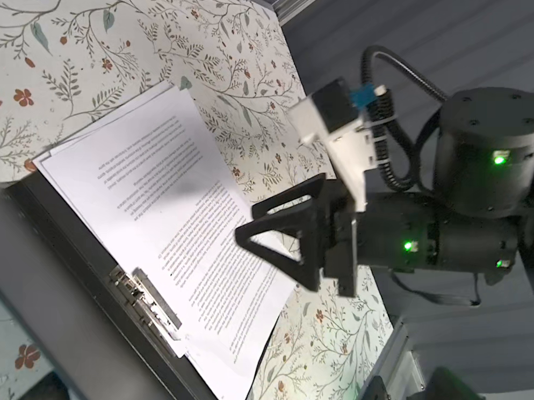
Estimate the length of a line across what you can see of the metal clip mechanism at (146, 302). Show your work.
True size ≈ 8.4 cm
Endpoints: (120, 267), (174, 339)
Size in pixels = √((174 − 120)² + (339 − 267)²) = 90 px
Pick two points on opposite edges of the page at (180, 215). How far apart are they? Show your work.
True size ≈ 30.4 cm
Endpoints: (109, 123), (270, 332)
Size in pixels = √((270 − 109)² + (332 − 123)²) = 264 px
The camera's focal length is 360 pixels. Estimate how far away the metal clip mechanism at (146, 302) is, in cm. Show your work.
Depth = focal length × true size / size in pixels = 360 × 8.4 / 90 = 33.6 cm
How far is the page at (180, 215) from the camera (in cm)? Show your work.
Depth = focal length × true size / size in pixels = 360 × 30.4 / 264 = 41.5 cm
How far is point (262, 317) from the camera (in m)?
0.463
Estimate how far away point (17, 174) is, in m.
0.294
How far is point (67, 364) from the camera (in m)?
0.092
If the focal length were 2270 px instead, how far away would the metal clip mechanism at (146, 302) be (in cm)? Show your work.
Depth = focal length × true size / size in pixels = 2270 × 8.4 / 90 = 211.9 cm
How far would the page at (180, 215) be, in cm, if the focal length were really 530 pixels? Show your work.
Depth = focal length × true size / size in pixels = 530 × 30.4 / 264 = 61.0 cm
